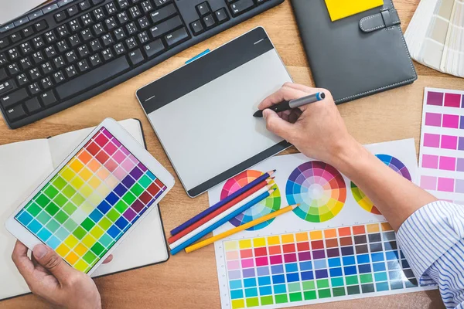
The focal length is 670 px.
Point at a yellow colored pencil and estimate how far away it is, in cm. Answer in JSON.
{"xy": [240, 229], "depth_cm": 96.6}
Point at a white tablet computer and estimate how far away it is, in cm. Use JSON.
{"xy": [92, 198], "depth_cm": 92.6}
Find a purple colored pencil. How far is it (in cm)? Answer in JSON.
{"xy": [221, 203], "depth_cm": 96.8}
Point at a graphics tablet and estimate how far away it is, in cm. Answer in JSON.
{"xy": [217, 110], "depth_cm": 96.2}
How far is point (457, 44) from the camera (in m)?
0.959
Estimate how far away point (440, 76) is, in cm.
97.8
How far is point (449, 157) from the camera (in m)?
0.974
